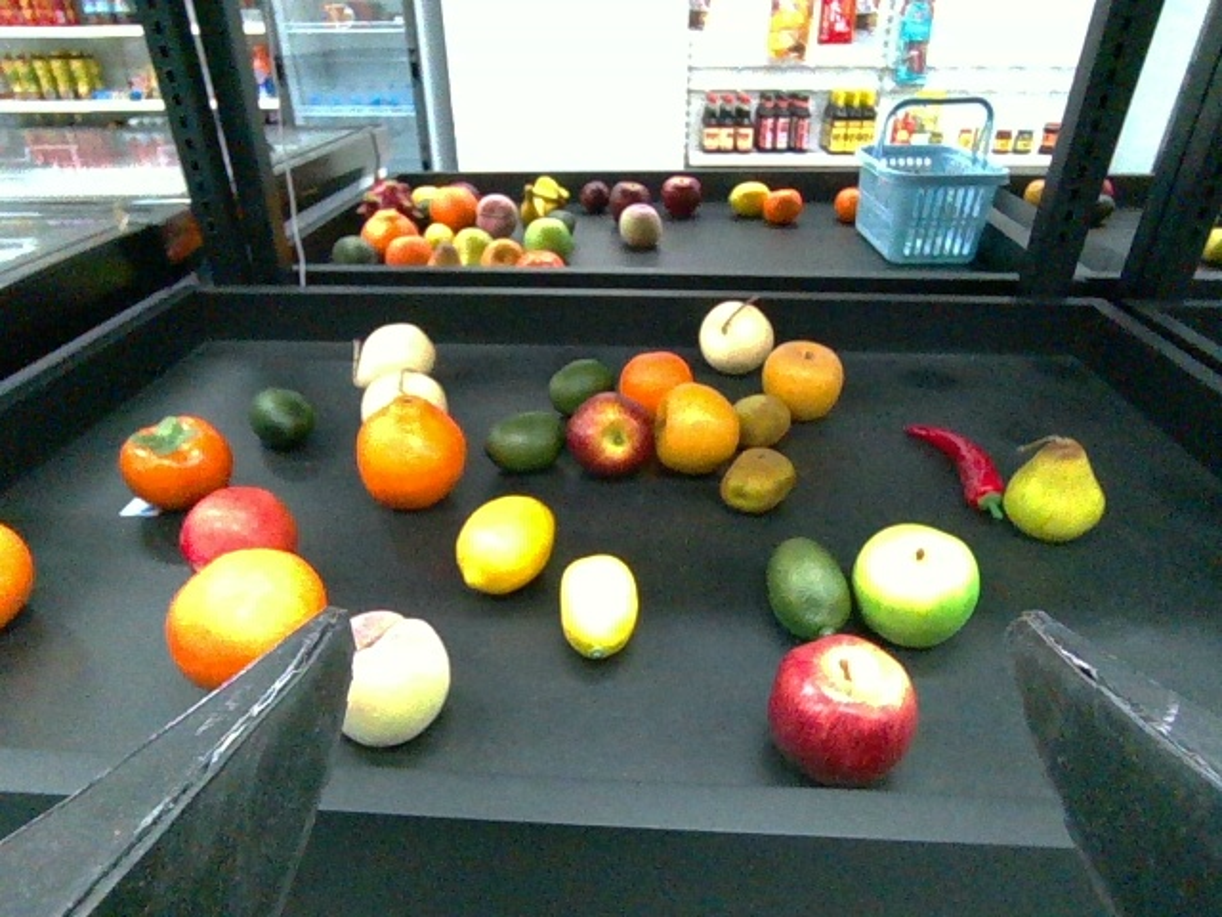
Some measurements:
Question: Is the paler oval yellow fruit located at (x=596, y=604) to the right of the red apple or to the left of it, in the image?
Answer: left

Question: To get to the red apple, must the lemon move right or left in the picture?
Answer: right

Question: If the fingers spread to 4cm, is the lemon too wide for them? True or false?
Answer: True

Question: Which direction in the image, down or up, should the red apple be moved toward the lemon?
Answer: up

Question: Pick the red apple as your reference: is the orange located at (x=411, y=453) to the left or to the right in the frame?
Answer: left

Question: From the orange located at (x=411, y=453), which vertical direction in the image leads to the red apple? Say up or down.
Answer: down

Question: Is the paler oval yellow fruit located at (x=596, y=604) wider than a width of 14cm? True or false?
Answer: False

